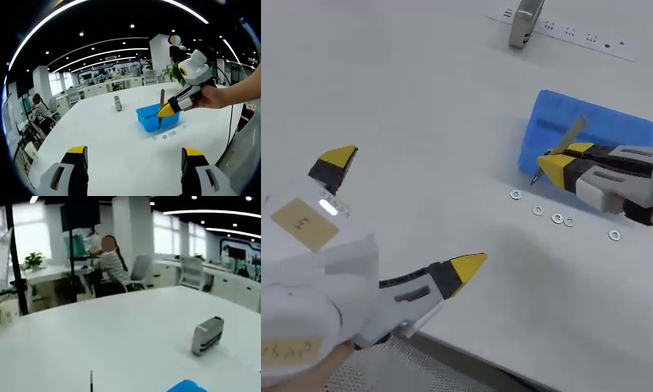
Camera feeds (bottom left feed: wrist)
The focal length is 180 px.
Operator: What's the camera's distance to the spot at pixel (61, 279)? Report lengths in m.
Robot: 2.44
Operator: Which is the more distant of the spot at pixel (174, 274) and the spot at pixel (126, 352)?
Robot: spot at pixel (174, 274)
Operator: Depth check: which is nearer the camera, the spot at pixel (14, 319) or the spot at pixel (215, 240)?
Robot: spot at pixel (14, 319)
